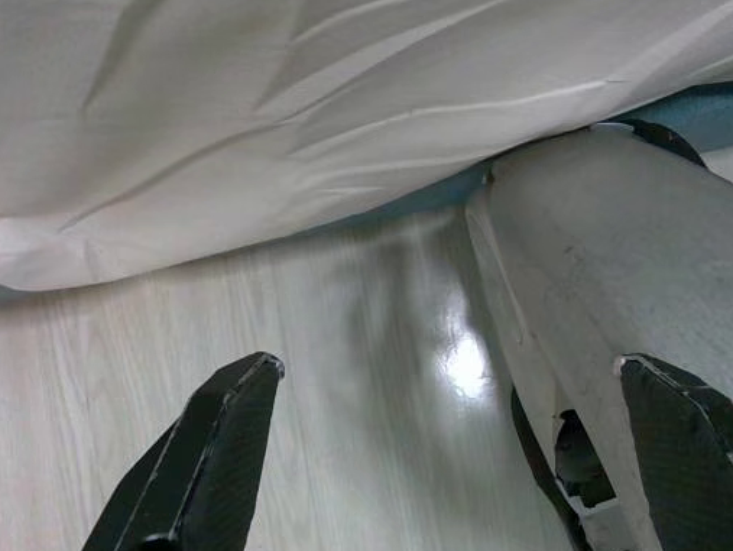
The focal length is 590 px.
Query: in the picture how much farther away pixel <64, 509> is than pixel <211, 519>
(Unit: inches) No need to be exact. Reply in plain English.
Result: Pixel <64, 509> sits deeper in the scene than pixel <211, 519>, by 19 inches.
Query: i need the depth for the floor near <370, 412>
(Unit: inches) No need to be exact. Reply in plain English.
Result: From where the picture was taken, the floor near <370, 412> is about 21 inches away.
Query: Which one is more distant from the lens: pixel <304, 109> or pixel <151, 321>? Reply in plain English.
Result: In this photo, of pixel <304, 109> and pixel <151, 321>, the more distant one is pixel <151, 321>.
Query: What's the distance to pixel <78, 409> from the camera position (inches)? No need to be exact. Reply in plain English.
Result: The camera sees pixel <78, 409> at a depth of 22 inches.
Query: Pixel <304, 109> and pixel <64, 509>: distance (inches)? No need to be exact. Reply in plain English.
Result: The segment joining pixel <304, 109> and pixel <64, 509> has a length of 20 inches.
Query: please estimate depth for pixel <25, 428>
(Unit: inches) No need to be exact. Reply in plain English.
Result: Pixel <25, 428> sits 22 inches from the camera.
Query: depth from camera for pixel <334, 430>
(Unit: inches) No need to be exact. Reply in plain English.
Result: From the lens, pixel <334, 430> is about 21 inches away.
